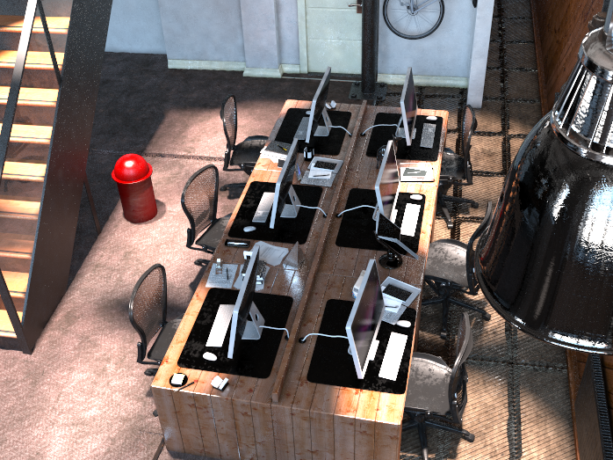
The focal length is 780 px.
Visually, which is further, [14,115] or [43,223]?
[43,223]

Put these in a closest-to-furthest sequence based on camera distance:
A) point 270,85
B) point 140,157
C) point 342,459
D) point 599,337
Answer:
point 599,337
point 342,459
point 140,157
point 270,85

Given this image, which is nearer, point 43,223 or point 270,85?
point 43,223

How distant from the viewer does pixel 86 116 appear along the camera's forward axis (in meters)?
7.44

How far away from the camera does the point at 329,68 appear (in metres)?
7.84

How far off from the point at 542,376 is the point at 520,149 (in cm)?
525

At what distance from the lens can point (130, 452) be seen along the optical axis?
19.0 feet

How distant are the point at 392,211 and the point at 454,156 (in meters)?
1.66

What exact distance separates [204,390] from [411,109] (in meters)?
3.70

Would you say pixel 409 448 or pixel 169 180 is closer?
pixel 409 448

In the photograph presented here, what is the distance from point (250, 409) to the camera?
5295 millimetres

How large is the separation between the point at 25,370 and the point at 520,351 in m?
4.17

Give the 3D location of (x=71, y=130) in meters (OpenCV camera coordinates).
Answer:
(-2.16, -0.91, 7.16)

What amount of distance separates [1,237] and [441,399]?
11.9ft

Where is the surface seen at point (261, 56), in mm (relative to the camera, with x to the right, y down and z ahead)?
(-602, -2293, 10397)

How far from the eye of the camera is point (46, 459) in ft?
19.0

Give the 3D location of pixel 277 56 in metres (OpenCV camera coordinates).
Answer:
(-0.39, -2.28, 10.36)

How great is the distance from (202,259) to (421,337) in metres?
2.23

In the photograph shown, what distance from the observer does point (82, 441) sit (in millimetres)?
5926

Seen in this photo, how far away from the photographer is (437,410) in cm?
546

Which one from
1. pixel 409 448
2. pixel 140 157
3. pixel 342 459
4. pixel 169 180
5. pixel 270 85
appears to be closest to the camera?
pixel 342 459

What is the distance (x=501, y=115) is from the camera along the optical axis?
952cm

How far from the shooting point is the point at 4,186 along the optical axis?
6.12 metres
